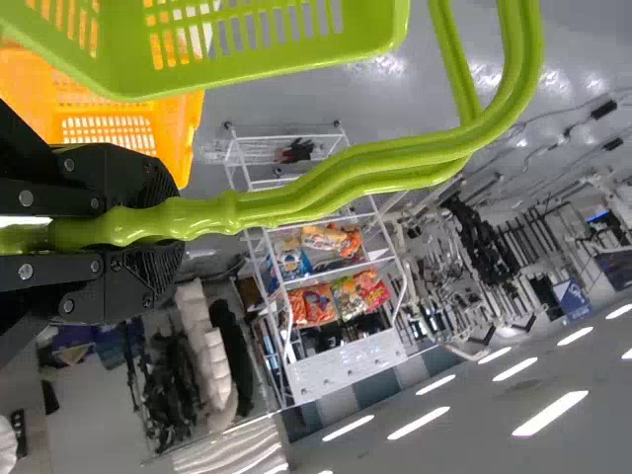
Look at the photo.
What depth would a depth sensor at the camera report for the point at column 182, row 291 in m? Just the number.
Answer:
3.52
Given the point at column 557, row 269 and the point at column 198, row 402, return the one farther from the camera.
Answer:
point at column 557, row 269
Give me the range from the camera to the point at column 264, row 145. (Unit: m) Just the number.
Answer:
2.29
